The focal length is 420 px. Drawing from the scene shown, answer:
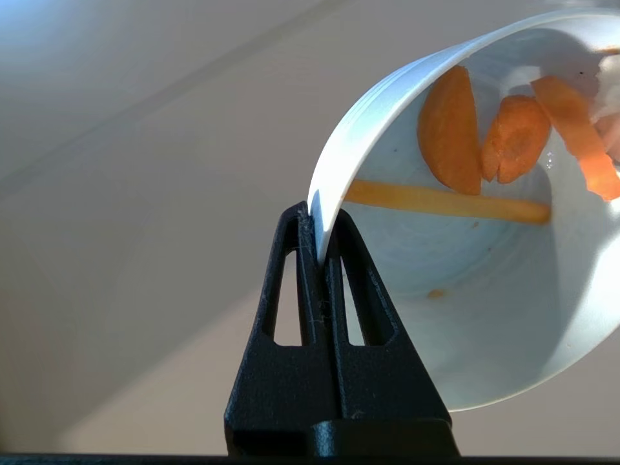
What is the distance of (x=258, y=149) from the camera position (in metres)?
0.38

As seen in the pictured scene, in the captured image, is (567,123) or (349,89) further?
(349,89)

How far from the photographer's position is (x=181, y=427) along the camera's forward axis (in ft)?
1.03

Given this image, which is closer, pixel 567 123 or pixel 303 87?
pixel 567 123

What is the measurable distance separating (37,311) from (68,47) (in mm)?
270

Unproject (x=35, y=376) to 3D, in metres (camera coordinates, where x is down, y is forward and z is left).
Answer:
(0.119, 0.328, 0.226)

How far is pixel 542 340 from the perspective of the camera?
5.99 inches

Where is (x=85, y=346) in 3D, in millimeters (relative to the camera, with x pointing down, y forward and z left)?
(95, 336, 187)

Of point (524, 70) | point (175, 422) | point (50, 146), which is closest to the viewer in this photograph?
point (524, 70)

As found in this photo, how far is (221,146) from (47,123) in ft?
0.57

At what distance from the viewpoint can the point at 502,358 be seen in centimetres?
15.3

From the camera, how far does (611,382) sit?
31.9cm

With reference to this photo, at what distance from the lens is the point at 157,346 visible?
0.34 metres

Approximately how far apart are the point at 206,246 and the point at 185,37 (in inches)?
8.63

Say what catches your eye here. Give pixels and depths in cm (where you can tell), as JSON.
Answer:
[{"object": "dish", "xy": [511, 290], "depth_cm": 16.5}, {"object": "scraps", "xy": [449, 138]}]

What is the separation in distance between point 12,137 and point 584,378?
1.738 ft

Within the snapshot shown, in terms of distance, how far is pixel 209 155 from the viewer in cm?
38.1

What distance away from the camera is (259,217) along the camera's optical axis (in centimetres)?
36.4
